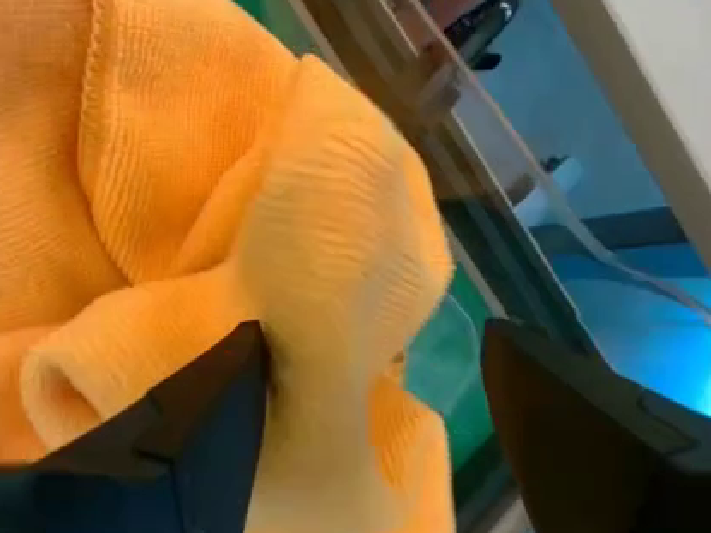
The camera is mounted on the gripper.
| the point at column 470, row 12 observed depth | 24 centimeters. |
| depth of the point at column 429, row 148 | 25 centimeters. |
| the point at column 137, row 527 depth (from camera) | 5 centimeters. |
| the point at column 131, row 261 distance from lens | 14 centimeters. |
| est. distance the point at column 131, row 261 to the point at column 439, row 129 | 15 centimeters. |
| depth to the point at column 86, row 350 | 11 centimeters. |
| the point at column 439, row 129 or the point at column 155, row 410 in front | The point at column 155, row 410. |
| line length the point at column 470, row 12 to the point at column 155, row 410 | 22 centimeters. |
